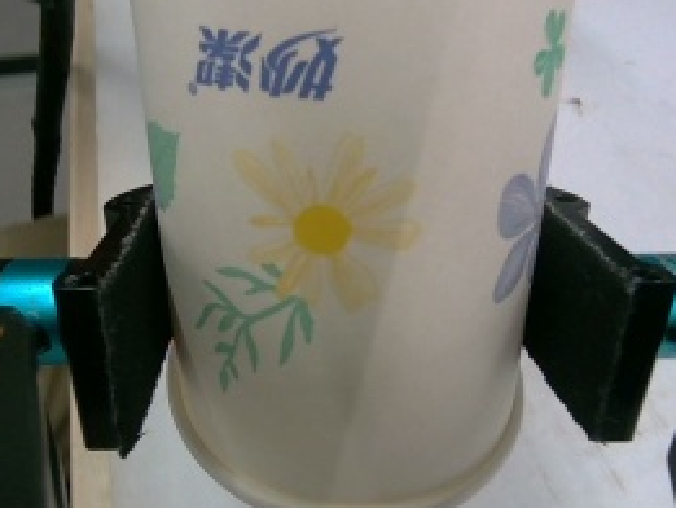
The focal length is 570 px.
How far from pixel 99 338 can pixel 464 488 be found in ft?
0.21

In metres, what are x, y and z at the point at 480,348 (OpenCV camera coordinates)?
(0.022, 0.014, 0.088)

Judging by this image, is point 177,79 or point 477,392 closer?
point 177,79

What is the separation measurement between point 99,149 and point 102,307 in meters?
0.24

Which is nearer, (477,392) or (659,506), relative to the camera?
(477,392)

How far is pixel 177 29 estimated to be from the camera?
0.07 meters

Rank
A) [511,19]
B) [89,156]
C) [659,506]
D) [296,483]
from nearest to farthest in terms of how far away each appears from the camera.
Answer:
[511,19] → [296,483] → [659,506] → [89,156]

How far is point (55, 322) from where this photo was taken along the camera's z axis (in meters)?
0.08

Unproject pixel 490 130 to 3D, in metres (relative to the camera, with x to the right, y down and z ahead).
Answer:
(0.019, -0.016, 0.073)

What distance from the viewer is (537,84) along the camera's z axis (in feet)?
0.25

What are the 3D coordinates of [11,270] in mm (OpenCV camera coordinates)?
(-49, 3, 81)

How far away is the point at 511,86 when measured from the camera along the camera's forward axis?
7.3 centimetres

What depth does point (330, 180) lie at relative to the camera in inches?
2.80

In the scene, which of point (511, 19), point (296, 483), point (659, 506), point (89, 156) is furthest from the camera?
point (89, 156)

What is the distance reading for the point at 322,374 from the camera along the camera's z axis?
8.2cm

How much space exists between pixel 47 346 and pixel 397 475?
0.06 meters

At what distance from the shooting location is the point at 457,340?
0.277ft

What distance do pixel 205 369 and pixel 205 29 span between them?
52 mm

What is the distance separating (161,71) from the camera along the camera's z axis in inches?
2.90

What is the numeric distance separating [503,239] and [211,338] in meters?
0.05

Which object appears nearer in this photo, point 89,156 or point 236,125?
point 236,125

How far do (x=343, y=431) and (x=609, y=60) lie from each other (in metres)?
0.34

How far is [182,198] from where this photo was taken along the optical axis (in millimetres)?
79
